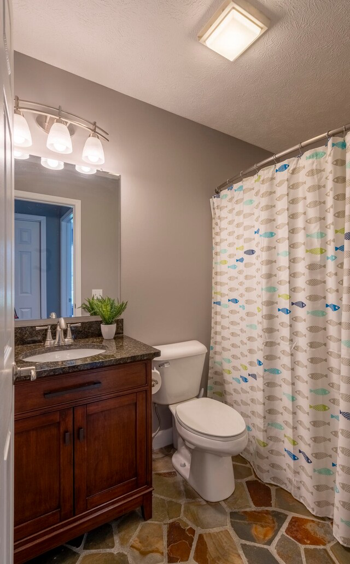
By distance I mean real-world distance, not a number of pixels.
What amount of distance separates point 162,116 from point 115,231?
0.97 m

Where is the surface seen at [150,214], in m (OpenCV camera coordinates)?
(-0.18, -0.49, 2.03)

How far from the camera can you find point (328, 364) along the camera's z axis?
1492mm

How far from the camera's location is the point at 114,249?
1.88m

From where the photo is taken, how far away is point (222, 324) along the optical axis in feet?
7.23

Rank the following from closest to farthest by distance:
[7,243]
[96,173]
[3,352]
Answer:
[3,352] → [7,243] → [96,173]

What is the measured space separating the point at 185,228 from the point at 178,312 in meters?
0.67

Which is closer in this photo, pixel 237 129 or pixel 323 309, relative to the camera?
pixel 323 309

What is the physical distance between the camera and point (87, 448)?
51.4 inches

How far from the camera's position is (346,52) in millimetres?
1548

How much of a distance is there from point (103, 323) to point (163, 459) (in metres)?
1.10

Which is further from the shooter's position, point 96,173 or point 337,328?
point 96,173

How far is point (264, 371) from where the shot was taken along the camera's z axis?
1774 millimetres

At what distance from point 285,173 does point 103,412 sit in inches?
65.2

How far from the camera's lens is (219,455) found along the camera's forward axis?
154 centimetres

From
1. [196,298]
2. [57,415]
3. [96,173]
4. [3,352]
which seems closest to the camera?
[3,352]

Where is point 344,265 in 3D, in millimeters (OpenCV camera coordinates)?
(811, -81, 1330)

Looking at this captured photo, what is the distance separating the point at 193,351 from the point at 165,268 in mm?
643

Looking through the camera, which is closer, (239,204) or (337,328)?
(337,328)

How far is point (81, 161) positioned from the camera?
177 cm

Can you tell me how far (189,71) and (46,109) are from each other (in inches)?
34.8

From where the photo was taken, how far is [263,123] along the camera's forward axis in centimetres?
223

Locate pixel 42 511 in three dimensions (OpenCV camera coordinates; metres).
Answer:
(-0.58, 1.00, 1.21)
